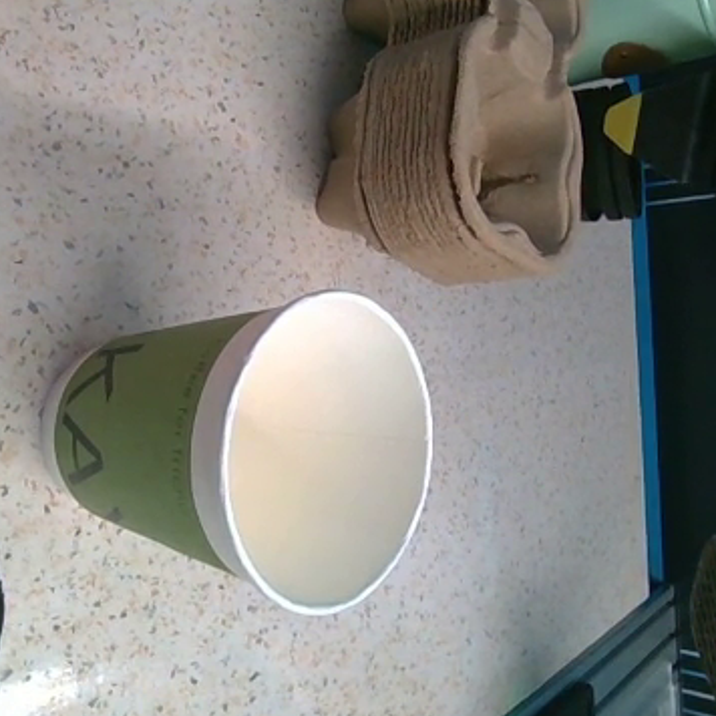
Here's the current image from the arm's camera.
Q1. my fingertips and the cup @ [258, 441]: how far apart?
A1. 189 mm.

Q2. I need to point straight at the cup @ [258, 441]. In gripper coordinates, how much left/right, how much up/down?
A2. Left 32 mm, down 101 mm.

